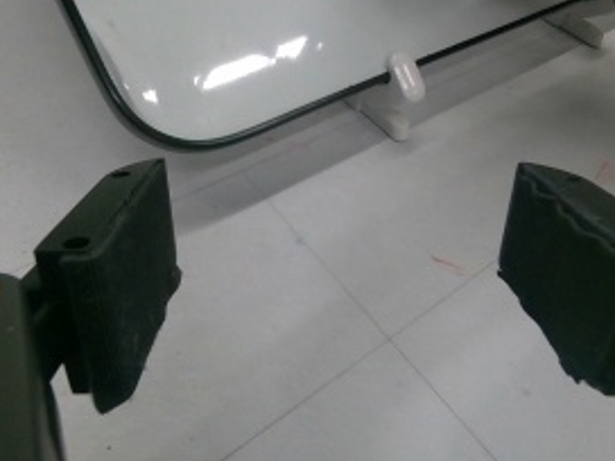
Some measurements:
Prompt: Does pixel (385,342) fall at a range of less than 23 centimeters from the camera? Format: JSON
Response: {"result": true}

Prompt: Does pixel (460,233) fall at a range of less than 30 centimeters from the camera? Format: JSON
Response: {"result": true}

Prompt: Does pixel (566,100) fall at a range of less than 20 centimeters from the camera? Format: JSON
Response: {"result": false}

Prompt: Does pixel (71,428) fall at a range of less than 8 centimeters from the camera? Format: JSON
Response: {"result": false}

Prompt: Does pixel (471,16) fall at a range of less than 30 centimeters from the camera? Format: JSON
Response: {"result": true}

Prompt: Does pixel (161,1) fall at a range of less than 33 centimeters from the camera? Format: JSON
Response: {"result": true}

